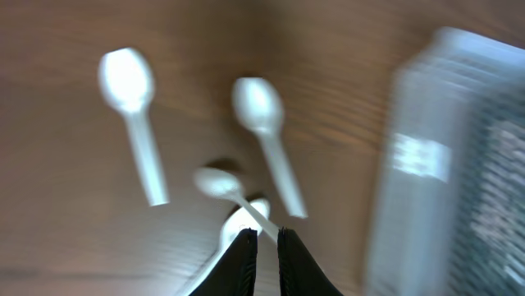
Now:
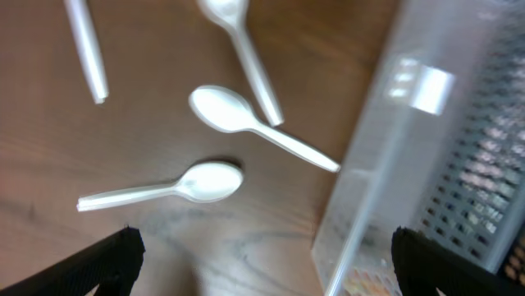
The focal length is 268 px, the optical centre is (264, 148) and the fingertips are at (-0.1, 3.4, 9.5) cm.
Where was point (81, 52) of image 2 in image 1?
[140, 165]
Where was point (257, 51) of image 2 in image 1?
[287, 155]
